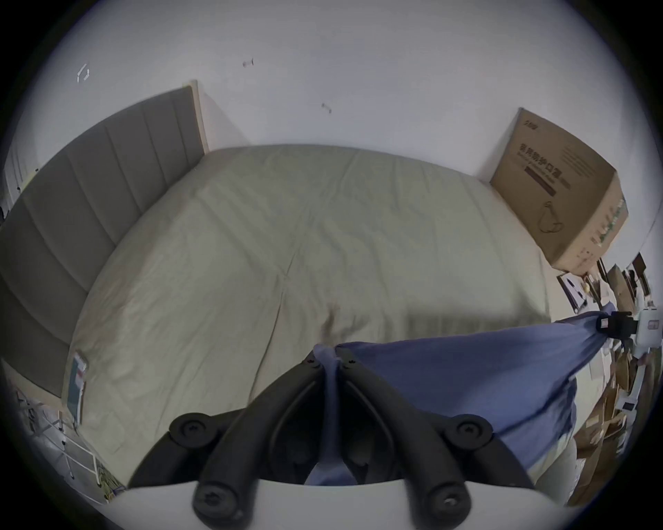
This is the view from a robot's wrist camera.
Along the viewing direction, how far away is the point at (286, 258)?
13.5 inches

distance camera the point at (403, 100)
22.8 inches

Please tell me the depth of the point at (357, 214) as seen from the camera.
17.2 inches

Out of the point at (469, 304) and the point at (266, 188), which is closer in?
the point at (469, 304)

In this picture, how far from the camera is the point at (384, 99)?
23.3 inches

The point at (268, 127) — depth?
27.5 inches

